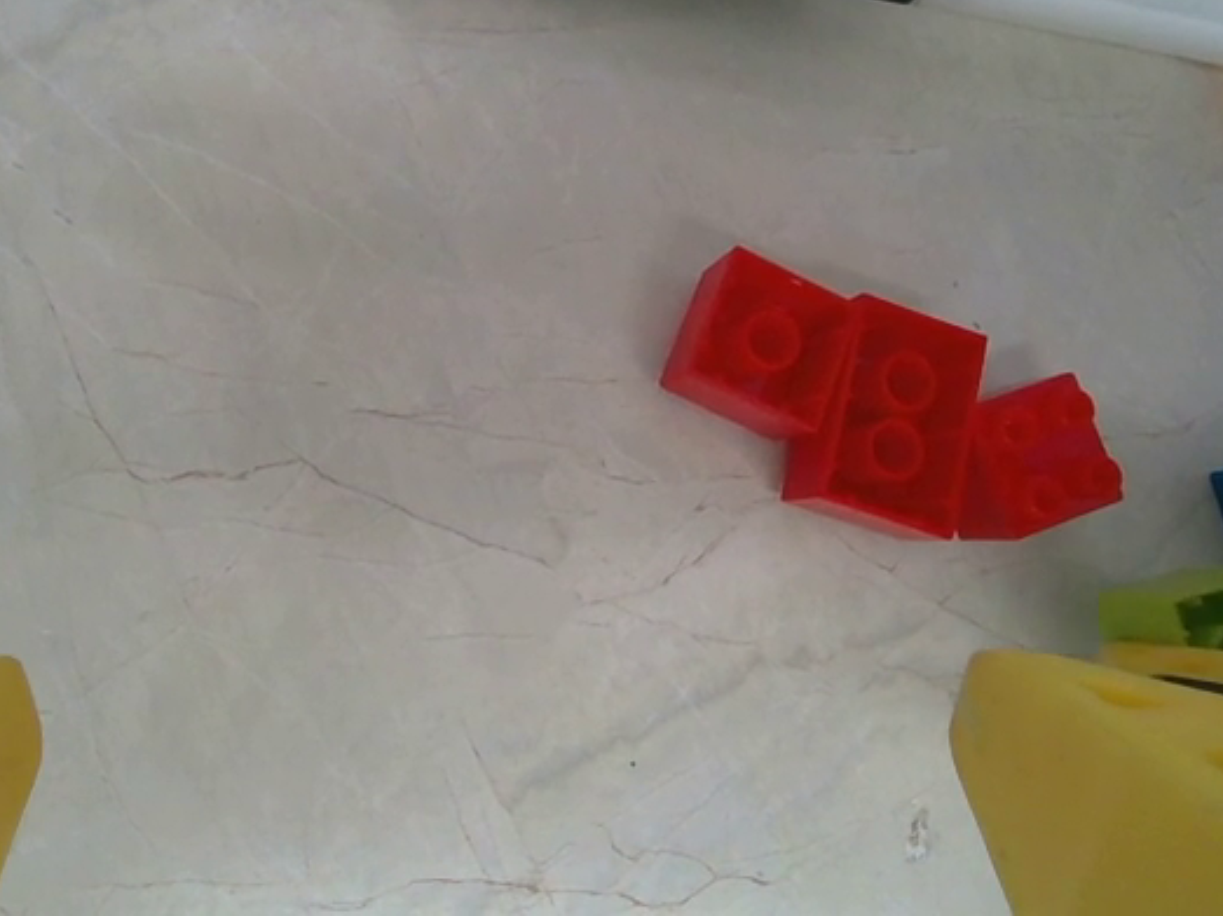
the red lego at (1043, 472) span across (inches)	1.3
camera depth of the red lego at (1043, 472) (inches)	8.2
